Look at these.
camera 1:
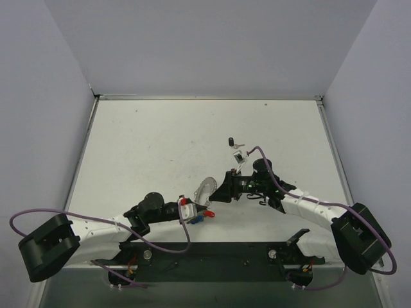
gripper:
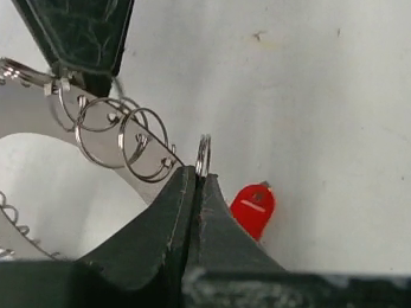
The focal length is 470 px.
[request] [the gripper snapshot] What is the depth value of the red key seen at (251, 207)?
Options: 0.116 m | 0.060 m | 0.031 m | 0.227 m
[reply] 0.227 m
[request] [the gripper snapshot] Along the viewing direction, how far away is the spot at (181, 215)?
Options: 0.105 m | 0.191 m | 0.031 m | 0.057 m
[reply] 0.105 m
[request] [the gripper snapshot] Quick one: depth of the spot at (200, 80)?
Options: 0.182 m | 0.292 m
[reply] 0.292 m
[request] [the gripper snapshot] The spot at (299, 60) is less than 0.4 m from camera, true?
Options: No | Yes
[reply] Yes
